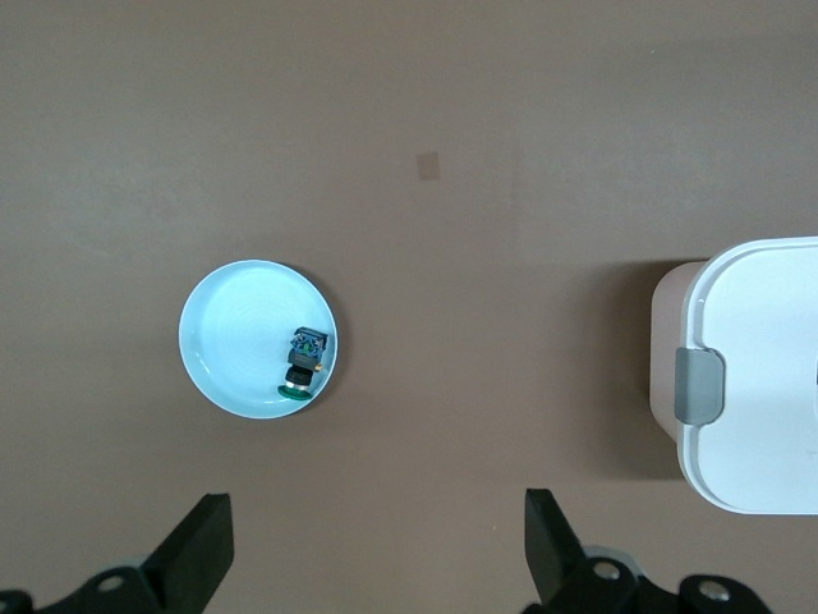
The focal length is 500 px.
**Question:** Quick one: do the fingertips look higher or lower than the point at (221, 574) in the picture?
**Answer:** In the picture, the fingertips appear higher than the point at (221, 574).

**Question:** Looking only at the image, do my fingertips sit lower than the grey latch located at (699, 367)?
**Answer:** Yes.

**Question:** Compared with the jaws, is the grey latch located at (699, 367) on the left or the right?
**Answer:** I'd say right.

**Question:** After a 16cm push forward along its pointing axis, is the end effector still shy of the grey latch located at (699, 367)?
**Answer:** Yes

